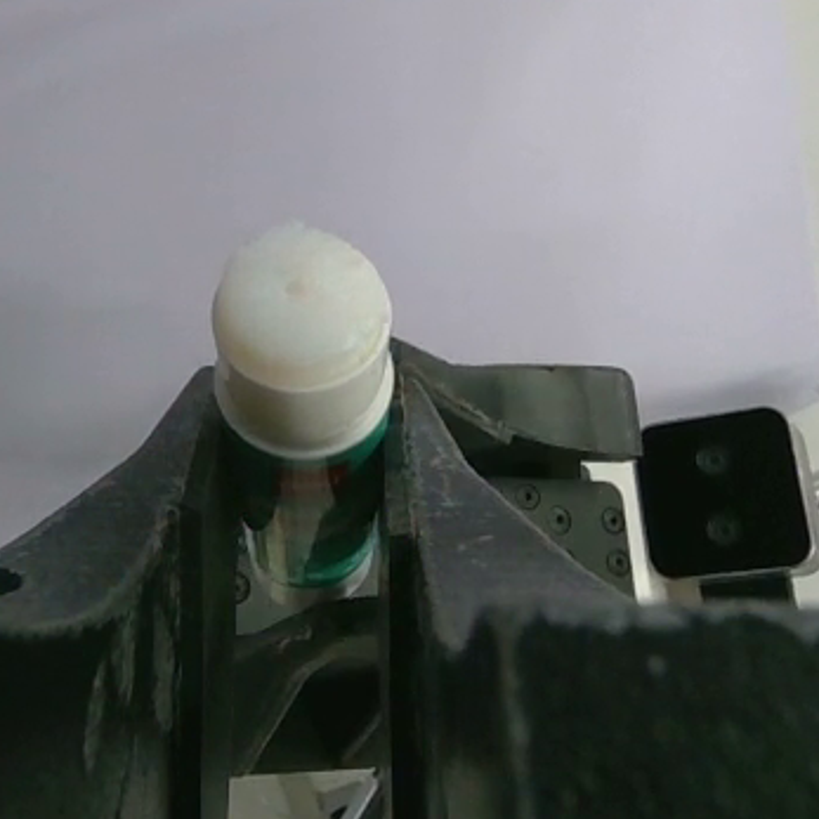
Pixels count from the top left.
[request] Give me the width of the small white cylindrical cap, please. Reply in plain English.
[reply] The width across the small white cylindrical cap works out to 1.7 centimetres.
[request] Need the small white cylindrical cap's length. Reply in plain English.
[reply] The longest visible dimension of the small white cylindrical cap is 2.5 centimetres.
